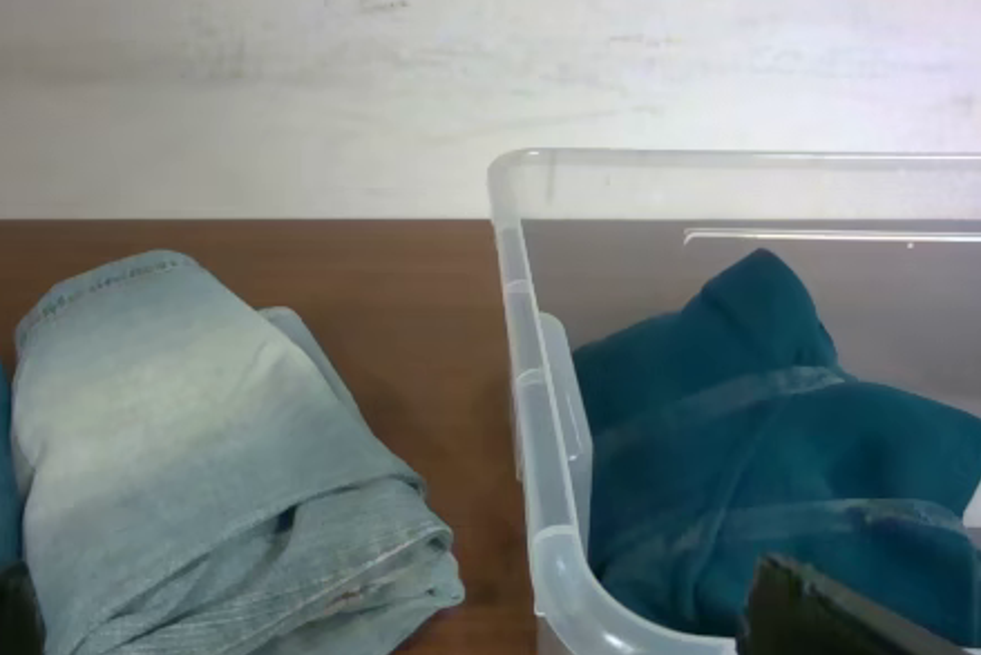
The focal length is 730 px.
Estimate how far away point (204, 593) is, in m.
0.248
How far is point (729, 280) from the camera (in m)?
0.320
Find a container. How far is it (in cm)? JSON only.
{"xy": [935, 244], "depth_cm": 35.3}
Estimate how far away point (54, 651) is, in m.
0.226
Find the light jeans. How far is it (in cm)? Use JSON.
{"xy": [244, 562], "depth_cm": 25.7}
